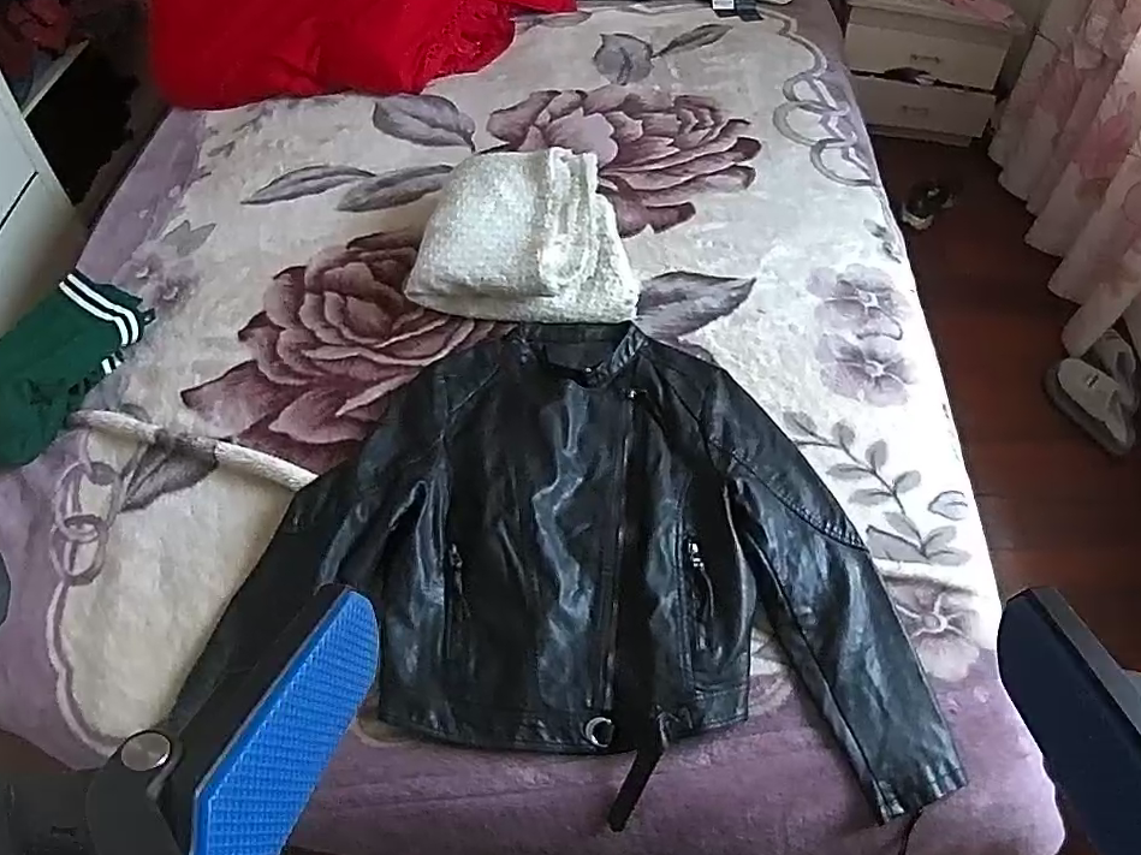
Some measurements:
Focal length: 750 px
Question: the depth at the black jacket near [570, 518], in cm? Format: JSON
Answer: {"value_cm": 73.2}

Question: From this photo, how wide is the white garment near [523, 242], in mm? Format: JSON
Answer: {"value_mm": 242}

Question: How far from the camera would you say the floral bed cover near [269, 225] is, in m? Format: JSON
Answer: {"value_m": 0.969}

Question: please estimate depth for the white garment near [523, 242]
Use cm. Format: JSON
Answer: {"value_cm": 87.2}

